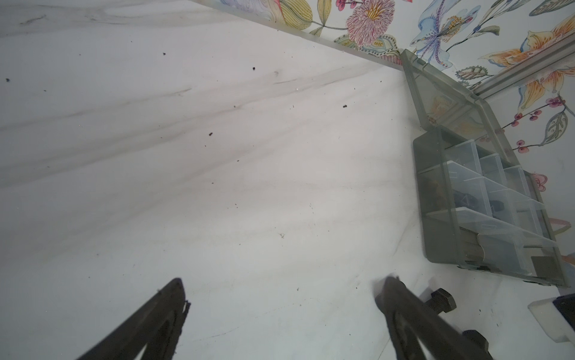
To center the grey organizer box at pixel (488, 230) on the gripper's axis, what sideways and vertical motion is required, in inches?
12.9 inches right; 5.2 inches down
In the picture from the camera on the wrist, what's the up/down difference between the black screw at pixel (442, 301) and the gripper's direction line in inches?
6.2 inches down
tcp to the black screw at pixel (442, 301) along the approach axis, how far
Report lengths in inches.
3.8 inches
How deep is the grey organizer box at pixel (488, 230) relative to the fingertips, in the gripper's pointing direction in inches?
7.4 inches
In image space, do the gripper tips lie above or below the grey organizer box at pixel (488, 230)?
below
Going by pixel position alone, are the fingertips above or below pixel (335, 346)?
above
